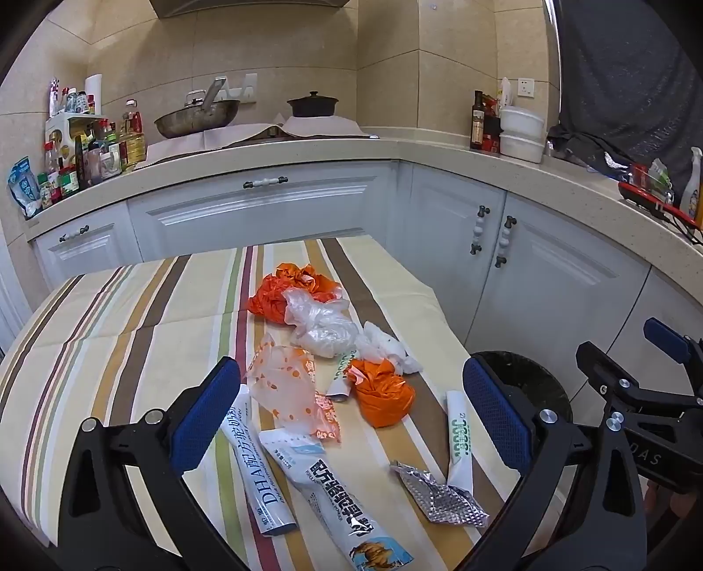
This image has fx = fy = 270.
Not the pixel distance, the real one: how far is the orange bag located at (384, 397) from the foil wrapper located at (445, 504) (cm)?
about 9.2 centimetres

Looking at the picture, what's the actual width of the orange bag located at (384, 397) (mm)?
about 40 millimetres

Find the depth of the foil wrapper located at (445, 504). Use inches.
about 4.9 inches

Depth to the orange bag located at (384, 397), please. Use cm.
about 18.4 centimetres

